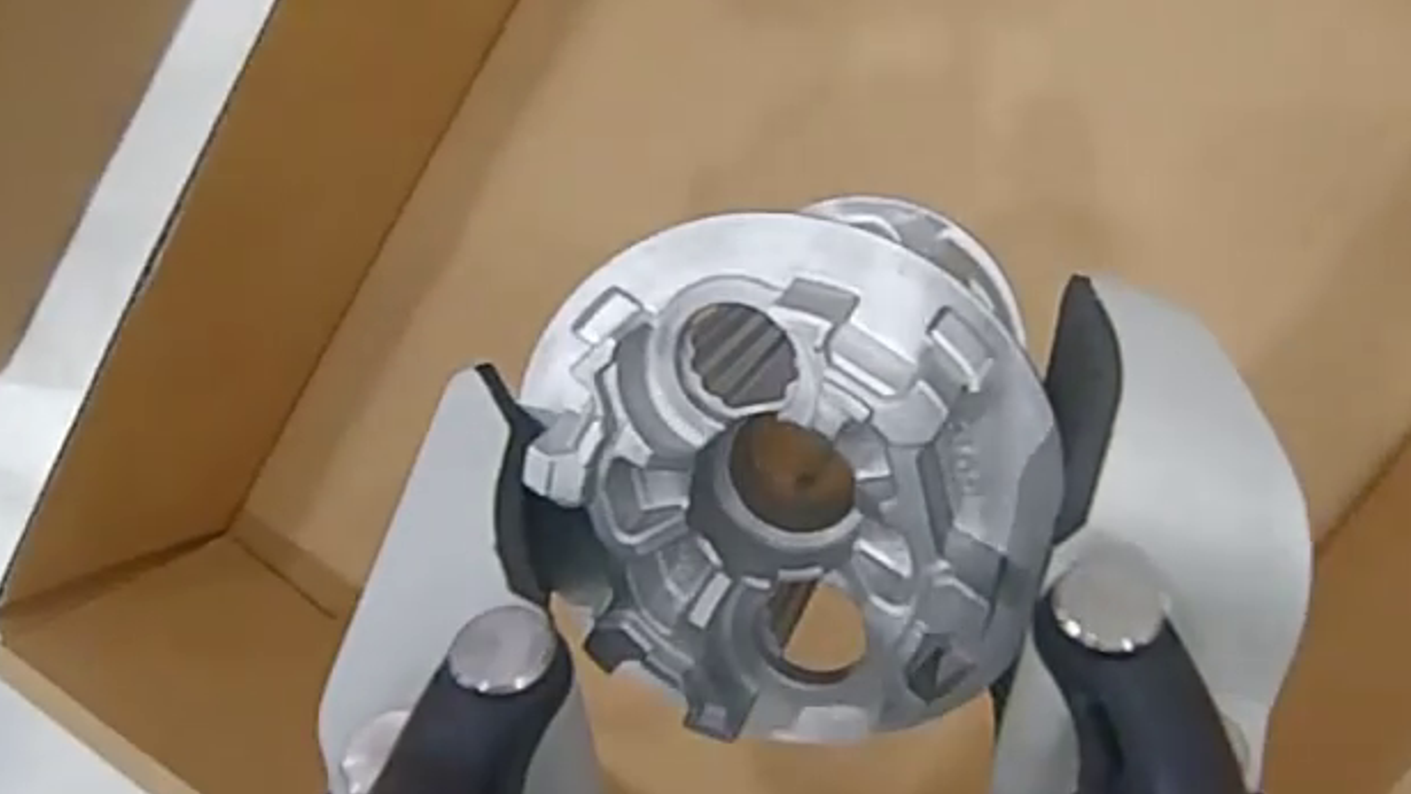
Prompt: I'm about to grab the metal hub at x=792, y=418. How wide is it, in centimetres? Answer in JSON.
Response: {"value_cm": 4.8}

